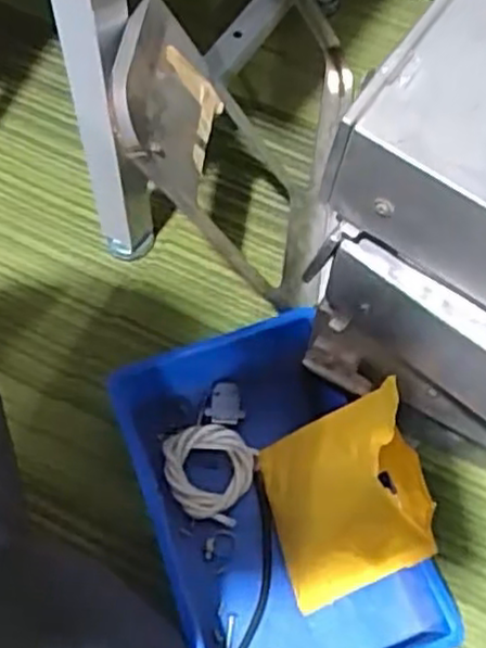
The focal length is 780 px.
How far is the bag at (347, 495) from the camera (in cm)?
64.1
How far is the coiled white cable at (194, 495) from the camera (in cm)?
70.8
